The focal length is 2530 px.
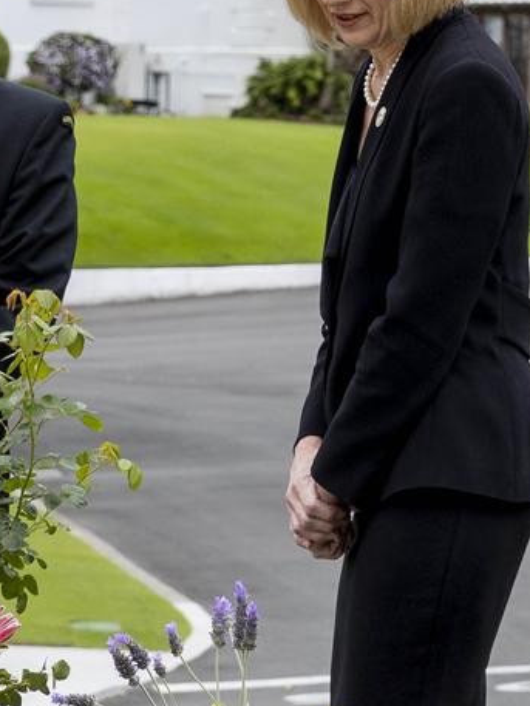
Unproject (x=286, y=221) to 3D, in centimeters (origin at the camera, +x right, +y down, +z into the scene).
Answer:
(34, -208, 4021)

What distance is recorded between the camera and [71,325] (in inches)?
185

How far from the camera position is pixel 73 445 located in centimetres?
2139

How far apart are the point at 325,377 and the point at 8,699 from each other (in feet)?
2.99

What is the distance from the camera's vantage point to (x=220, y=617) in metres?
5.83

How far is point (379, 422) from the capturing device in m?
4.70

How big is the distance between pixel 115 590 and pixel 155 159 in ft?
91.6

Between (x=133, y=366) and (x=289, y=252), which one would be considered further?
(x=289, y=252)

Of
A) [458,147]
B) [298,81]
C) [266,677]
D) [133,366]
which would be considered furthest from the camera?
[298,81]

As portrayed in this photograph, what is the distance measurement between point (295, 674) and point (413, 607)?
305 inches

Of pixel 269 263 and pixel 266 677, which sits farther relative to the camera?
pixel 269 263

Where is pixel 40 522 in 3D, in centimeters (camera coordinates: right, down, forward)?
(-42, 32, 472)

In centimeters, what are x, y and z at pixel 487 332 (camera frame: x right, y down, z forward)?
(42, -4, 480)

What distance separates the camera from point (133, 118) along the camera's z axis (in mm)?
48733

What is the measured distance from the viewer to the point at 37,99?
18.5 ft

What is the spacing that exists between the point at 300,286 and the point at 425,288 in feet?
108

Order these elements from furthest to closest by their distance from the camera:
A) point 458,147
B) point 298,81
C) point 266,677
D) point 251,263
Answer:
point 298,81
point 251,263
point 266,677
point 458,147

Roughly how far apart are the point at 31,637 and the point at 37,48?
1630 inches

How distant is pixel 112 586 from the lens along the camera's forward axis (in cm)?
1501

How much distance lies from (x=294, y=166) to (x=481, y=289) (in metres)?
39.1

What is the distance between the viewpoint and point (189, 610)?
14.3 metres

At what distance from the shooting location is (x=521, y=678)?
40.3ft

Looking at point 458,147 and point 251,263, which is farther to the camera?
point 251,263
